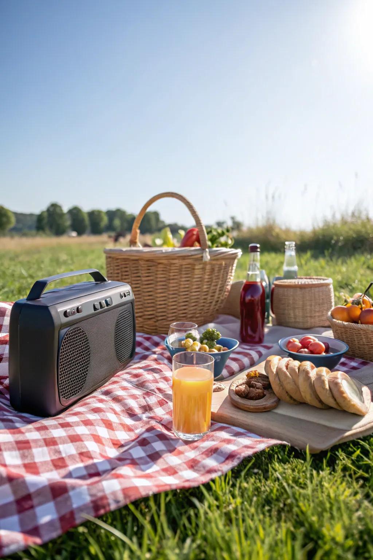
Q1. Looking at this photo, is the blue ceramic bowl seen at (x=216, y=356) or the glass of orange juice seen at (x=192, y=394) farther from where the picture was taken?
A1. The blue ceramic bowl

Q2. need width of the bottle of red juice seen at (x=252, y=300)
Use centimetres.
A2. Approximately 6cm

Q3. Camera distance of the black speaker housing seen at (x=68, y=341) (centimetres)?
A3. Approximately 101cm

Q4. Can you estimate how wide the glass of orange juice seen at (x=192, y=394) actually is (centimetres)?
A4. Approximately 7cm

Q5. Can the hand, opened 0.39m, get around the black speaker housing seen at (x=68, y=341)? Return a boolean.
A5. True

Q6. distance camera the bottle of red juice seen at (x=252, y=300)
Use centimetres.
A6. Approximately 143cm

